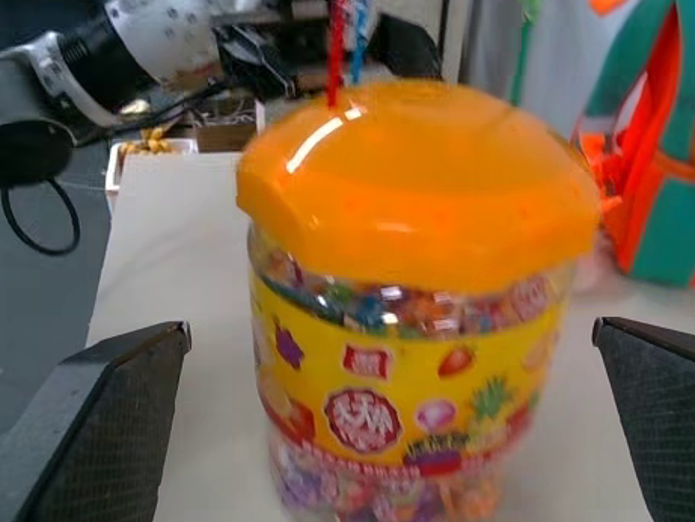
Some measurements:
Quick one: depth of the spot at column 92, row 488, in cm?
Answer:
6.6 centimetres
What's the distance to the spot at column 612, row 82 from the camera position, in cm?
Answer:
49.8 centimetres
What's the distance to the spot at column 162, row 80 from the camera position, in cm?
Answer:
38.3 centimetres
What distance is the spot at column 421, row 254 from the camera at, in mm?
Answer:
168 millimetres
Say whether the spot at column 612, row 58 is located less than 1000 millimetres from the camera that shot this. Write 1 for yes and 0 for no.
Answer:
1
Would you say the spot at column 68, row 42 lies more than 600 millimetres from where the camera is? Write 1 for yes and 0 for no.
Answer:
0
